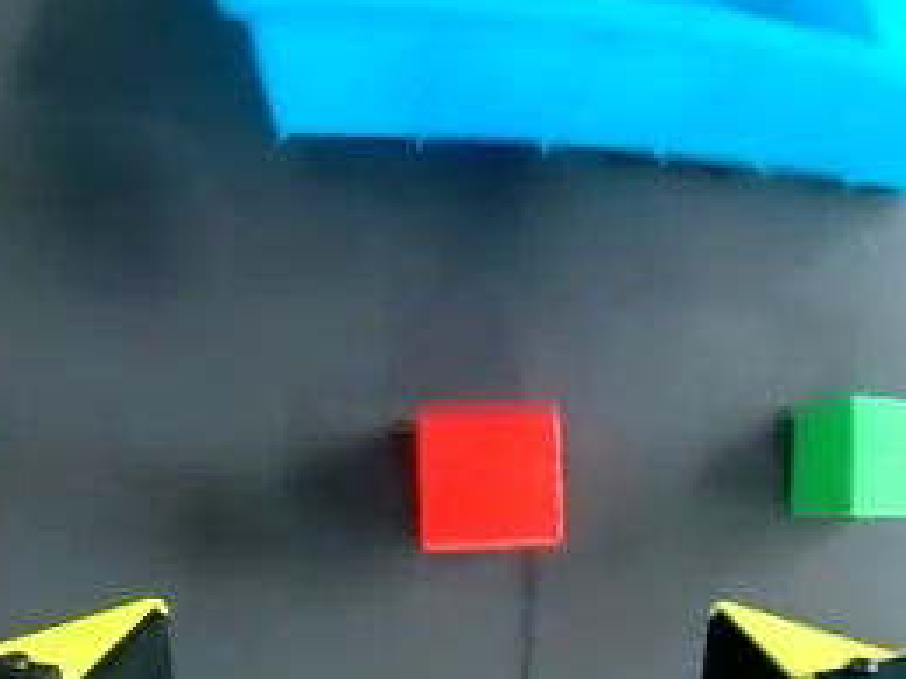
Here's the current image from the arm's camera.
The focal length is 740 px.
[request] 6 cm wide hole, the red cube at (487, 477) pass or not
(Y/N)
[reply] Y.
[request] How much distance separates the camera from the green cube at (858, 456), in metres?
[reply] Looks like 0.159 m.
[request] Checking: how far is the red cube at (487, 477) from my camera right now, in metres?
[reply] The camera is 0.151 m from the red cube at (487, 477).
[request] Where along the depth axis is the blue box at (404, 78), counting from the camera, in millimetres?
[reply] Roughly 162 mm from the viewpoint.
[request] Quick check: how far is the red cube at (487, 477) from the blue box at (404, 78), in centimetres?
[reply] My estimate is 9.1 cm.
